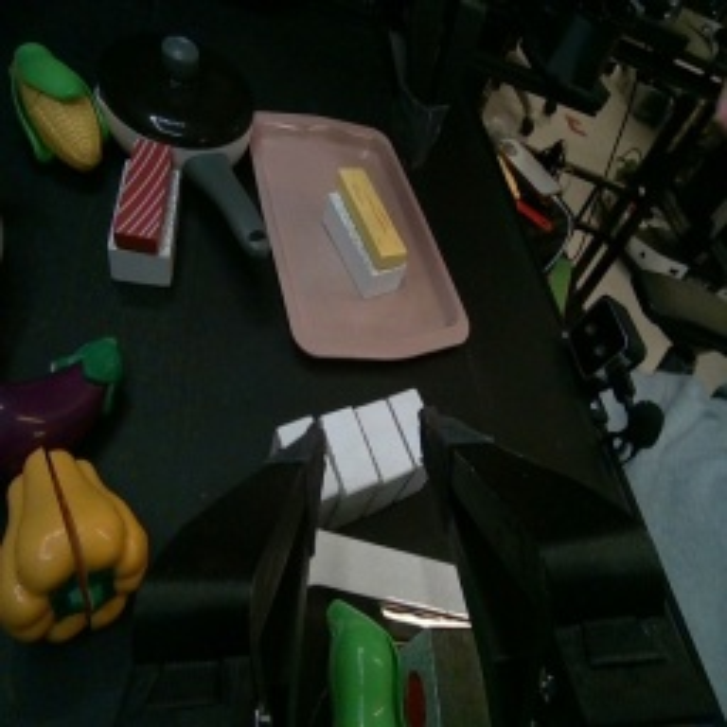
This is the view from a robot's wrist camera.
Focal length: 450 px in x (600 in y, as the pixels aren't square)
Which object, the spot at pixel (160, 407) or the eggplant, has more distance to the camera? Don't guess: give n/a if it isn't shown.
spot at pixel (160, 407)
Let me know the depth of the red-topped sushi. In cm, please. Round it. Digits only. Don't guess: give n/a if it isn't shown.
24
